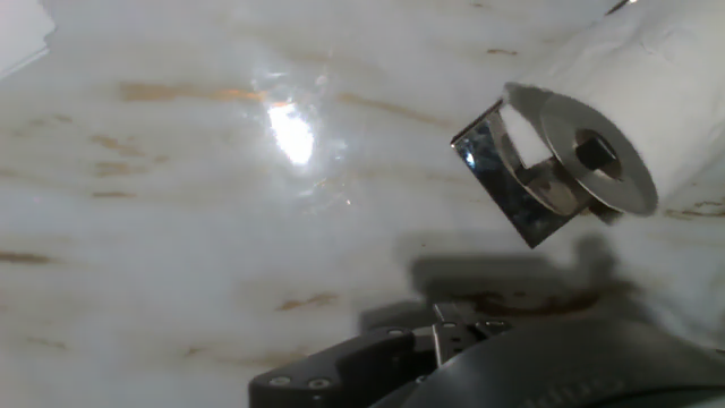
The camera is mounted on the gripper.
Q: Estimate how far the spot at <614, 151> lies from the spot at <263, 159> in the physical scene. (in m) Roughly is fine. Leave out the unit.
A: 0.23
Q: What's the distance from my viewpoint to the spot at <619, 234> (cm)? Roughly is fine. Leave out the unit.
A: 38
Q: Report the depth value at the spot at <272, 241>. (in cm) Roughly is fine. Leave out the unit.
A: 37
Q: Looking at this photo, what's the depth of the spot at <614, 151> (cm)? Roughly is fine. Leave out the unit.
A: 29
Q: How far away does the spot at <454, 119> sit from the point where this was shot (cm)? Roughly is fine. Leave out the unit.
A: 37
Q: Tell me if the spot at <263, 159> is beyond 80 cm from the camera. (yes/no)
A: No.
